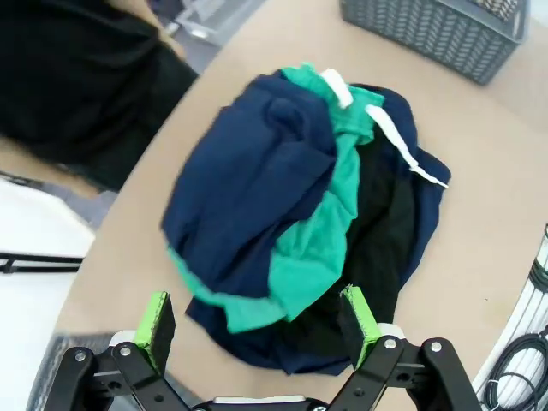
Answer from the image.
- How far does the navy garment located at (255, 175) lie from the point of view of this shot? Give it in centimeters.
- About 27.1 centimeters
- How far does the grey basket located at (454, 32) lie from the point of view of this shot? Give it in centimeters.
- About 32.7 centimeters
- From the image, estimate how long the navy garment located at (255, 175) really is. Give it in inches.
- About 8.1 inches
